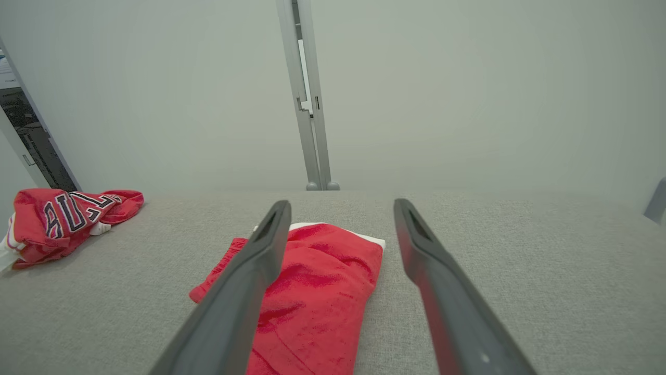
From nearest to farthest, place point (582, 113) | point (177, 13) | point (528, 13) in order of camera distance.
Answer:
point (528, 13), point (582, 113), point (177, 13)

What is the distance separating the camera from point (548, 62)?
0.580m

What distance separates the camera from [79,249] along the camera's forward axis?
1.286ft

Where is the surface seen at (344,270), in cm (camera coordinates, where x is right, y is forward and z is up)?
(1.1, 23.0, -7.5)

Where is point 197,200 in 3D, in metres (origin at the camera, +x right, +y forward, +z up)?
(-0.269, 0.512, -0.028)

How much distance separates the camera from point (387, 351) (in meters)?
0.209

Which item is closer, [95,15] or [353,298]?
[353,298]

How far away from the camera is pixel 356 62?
652 mm

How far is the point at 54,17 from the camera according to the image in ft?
2.337

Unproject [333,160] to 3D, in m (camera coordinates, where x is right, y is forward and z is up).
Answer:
(0.004, 0.784, 0.079)

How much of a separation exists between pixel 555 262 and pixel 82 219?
64.9 centimetres

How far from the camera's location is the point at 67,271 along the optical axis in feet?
1.130

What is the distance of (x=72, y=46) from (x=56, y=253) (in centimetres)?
76.4

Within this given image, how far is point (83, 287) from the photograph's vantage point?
312mm

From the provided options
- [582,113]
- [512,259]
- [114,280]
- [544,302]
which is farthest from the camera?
[582,113]

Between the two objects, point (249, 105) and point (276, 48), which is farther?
point (249, 105)

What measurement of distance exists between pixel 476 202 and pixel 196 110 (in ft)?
2.591

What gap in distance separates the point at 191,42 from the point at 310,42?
13.31 inches

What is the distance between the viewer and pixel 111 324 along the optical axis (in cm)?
25.9

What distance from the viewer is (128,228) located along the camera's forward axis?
0.430 meters

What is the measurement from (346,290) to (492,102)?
65.0 centimetres

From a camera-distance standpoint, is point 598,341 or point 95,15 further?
point 95,15

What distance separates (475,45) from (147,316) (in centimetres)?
77.8
